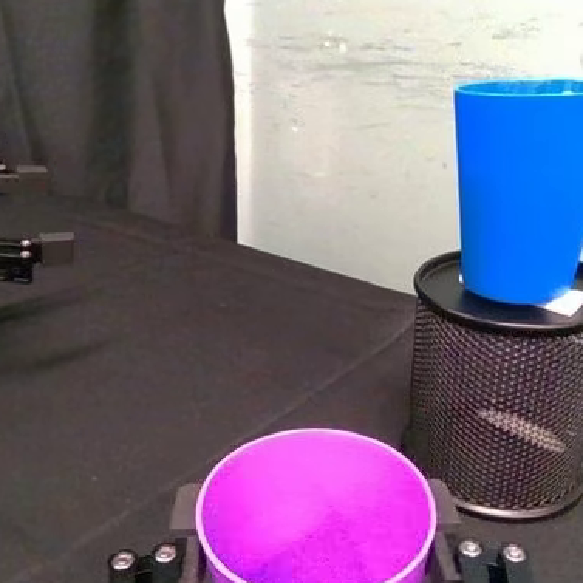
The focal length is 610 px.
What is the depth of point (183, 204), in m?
0.965
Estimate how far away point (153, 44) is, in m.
0.864
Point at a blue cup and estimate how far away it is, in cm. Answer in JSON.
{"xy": [534, 136], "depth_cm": 20.8}
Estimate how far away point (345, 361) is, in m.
0.410
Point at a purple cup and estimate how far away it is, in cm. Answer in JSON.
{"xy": [317, 518], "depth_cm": 16.9}
